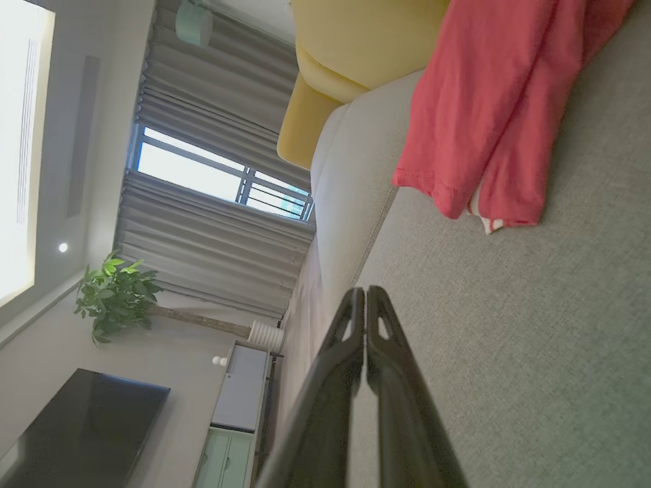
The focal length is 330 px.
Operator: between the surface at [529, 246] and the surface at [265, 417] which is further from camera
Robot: It's the surface at [265, 417].
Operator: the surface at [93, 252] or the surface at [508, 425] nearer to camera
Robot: The surface at [508, 425], it seems.
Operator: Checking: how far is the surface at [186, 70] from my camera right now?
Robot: Roughly 3.38m.
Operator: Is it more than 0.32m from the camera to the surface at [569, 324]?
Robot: no
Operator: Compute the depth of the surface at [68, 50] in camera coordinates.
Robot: Roughly 2.81m.
